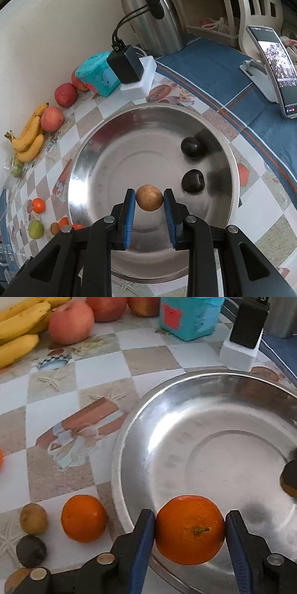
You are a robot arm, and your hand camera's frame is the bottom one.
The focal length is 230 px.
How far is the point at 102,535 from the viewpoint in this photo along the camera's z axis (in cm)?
17.5

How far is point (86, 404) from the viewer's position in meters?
0.249

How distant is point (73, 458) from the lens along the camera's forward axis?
0.700 feet

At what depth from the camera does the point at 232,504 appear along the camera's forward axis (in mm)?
187

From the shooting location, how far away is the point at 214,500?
19.0 cm

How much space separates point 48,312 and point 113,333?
118 millimetres

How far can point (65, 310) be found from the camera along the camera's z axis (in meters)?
0.290

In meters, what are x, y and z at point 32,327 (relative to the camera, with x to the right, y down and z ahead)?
(-0.189, -0.182, 0.292)

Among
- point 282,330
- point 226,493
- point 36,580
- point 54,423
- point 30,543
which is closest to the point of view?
point 36,580

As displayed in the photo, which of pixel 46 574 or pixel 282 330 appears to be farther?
pixel 282 330

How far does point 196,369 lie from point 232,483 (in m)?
0.160

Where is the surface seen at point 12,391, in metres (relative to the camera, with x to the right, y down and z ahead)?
(-0.186, -0.073, 0.265)

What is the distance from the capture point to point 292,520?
17.4cm

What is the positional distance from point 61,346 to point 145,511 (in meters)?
0.310

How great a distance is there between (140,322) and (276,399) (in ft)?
0.857

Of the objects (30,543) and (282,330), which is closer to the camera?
(30,543)

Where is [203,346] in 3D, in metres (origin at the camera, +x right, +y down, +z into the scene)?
(0.079, -0.152, 0.319)

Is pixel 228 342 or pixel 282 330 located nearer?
pixel 228 342

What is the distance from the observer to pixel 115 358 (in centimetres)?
29.4

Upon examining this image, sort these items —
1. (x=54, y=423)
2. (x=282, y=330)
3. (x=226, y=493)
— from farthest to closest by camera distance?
(x=282, y=330) > (x=54, y=423) > (x=226, y=493)

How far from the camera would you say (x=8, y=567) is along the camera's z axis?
155 mm

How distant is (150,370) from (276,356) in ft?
0.702

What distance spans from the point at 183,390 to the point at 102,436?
9.3 cm
